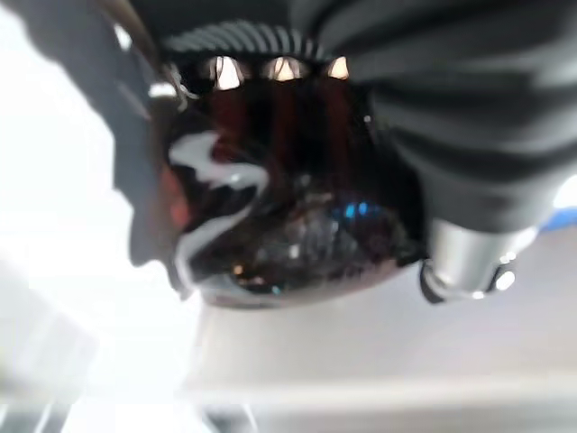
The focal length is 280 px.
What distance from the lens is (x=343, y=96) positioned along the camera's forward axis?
0.095 meters

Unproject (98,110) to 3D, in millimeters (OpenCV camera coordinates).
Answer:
(-69, -43, 99)

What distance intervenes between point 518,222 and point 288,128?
7.3cm

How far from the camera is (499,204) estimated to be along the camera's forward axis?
0.226ft

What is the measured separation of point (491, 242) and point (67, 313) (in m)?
0.165

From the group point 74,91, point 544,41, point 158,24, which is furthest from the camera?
point 74,91

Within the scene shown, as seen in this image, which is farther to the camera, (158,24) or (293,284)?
(293,284)

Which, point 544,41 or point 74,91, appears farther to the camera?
point 74,91

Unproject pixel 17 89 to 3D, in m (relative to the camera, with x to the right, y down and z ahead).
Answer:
(-0.080, -0.041, 0.080)

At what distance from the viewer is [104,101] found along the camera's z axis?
9.9 cm

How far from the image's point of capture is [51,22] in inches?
3.11

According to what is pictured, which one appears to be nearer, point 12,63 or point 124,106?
point 12,63

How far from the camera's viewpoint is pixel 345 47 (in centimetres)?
6.2

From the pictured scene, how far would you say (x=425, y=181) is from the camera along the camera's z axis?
0.256 ft

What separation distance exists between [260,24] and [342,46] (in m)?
0.018

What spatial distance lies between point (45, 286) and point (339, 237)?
0.117 m

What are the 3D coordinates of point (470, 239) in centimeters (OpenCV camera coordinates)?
(5.1, 0.2, 8.3)

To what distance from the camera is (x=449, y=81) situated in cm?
5.3

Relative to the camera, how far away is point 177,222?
4.46 inches

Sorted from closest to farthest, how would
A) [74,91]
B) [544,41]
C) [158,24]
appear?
[544,41], [158,24], [74,91]

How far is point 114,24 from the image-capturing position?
90 mm

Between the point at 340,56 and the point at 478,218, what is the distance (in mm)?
54

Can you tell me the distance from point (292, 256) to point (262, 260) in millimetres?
11
